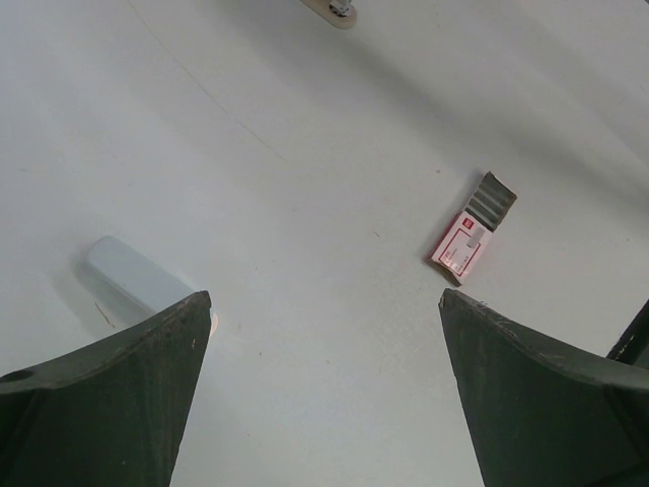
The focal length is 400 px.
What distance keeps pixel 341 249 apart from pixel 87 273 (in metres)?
0.208

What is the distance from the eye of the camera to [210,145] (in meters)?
0.368

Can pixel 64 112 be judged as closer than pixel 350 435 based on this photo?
No

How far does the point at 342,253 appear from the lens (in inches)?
14.21

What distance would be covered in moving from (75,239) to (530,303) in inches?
16.31

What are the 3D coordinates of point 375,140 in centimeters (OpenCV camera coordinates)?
(5.0, -11.0, 41.2)

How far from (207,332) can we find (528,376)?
0.106 meters

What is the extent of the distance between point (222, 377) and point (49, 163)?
0.231 m

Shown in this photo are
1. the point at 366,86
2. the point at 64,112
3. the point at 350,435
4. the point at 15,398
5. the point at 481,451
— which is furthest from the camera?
the point at 366,86

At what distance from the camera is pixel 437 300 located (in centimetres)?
36.7

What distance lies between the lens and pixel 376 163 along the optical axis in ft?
1.321

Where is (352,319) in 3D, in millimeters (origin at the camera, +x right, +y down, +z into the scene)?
(21, 62, 343)

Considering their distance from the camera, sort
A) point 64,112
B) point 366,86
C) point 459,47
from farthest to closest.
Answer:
point 459,47, point 366,86, point 64,112

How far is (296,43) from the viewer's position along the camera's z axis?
0.433 m

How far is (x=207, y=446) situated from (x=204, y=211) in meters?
0.187

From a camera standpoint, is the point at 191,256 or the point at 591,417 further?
the point at 191,256

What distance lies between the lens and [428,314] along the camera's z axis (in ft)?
1.185

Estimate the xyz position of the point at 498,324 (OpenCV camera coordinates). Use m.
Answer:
(0.047, 0.021, 0.109)

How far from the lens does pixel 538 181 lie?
0.446 metres

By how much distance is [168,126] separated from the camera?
365mm

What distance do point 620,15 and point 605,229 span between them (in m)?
0.382

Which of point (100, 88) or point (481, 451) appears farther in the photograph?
point (100, 88)

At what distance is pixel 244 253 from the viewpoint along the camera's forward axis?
0.340 m
